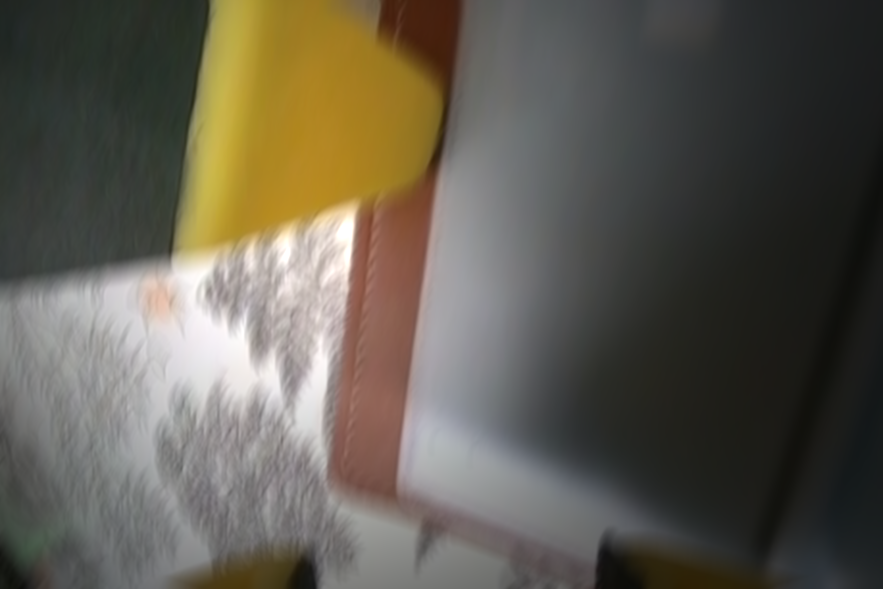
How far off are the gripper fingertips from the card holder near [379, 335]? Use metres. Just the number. 0.052
